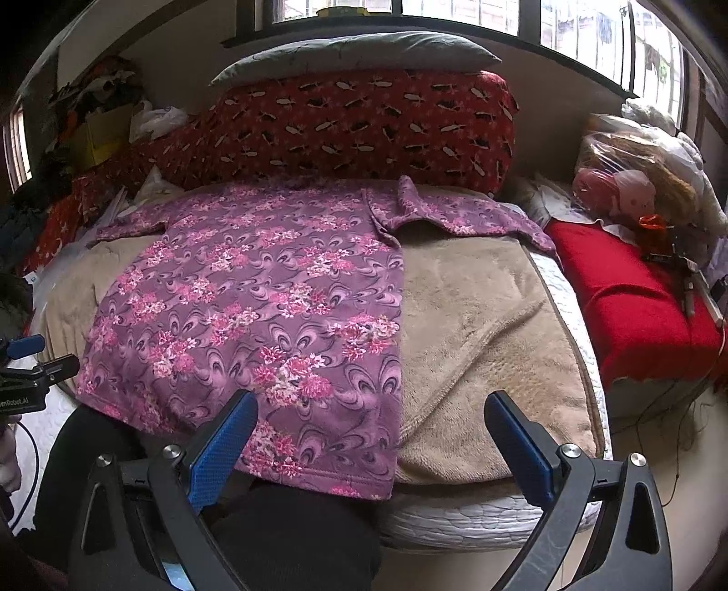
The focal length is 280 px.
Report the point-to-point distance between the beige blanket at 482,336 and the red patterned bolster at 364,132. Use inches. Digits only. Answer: 21.4
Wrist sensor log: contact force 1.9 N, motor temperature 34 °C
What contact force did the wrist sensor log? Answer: The wrist sensor logged a contact force of 1.9 N.
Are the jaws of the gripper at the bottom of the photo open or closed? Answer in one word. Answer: Open
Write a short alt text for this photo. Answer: A gripper with blue pads faces a bed spread with a purple floral garment in a cluttered room.
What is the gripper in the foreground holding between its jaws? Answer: Nothing, it's empty
